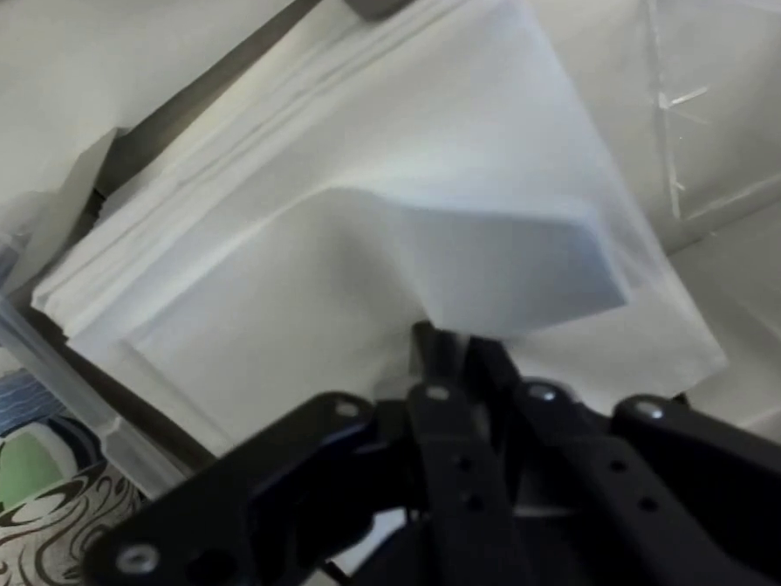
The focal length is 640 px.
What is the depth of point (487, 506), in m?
0.088
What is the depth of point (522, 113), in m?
0.136
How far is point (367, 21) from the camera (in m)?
0.142
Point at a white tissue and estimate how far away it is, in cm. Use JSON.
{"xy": [513, 255], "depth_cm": 15.3}
